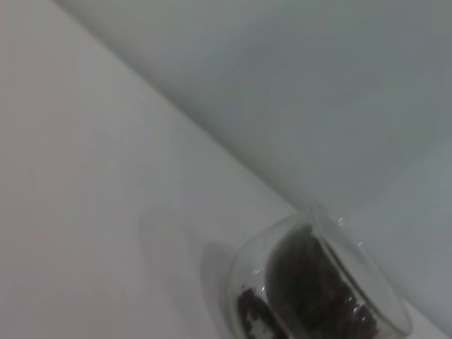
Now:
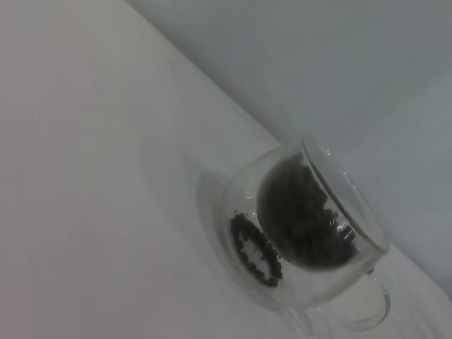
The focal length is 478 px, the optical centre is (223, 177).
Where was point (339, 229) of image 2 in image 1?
[355, 309]
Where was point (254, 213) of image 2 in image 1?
[263, 289]
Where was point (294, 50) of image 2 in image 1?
[300, 114]
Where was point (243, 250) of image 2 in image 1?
[252, 332]
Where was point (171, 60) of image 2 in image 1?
[176, 128]
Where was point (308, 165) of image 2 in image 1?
[318, 238]
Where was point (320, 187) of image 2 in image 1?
[332, 262]
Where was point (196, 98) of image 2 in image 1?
[201, 165]
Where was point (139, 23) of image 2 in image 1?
[144, 93]
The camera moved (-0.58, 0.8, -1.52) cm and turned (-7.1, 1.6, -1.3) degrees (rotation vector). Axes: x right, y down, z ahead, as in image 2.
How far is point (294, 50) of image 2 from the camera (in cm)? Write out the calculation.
Match in image 1: (300, 114)
Lens distortion: small
Corrected for the turn = (300, 114) rotated by (7.1, -1.6, 1.3) degrees = (290, 54)
Disparity in x = 290 - 294 = -4 px, too small to triangulate
Depth ≈ 51.2 cm
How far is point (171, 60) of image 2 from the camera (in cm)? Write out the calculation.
Match in image 1: (176, 128)
Lens distortion: small
Corrected for the turn = (176, 128) rotated by (7.1, -1.6, 1.3) degrees = (163, 66)
Disparity in x = 163 - 171 = -8 px, too small to triangulate
Depth ≈ 43.4 cm
